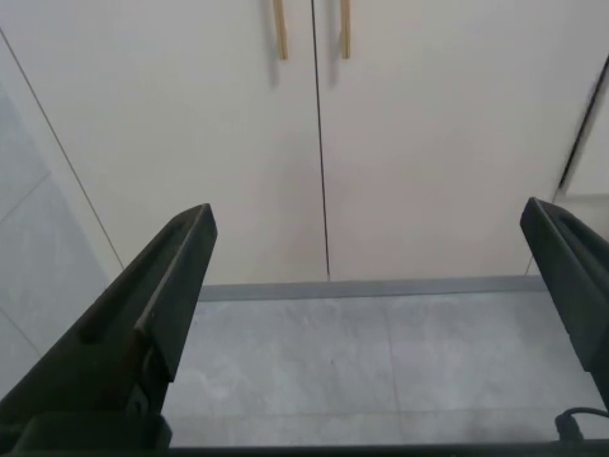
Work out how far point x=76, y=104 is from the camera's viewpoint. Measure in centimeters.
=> About 62.5 cm.
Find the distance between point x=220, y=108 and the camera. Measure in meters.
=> About 0.625 m.
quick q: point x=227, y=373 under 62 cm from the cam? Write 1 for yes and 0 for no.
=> 0
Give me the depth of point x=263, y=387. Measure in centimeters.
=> About 81.3 cm.
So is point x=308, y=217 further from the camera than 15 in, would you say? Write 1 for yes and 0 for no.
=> 1
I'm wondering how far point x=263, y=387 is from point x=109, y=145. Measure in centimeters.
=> About 51.9 cm.
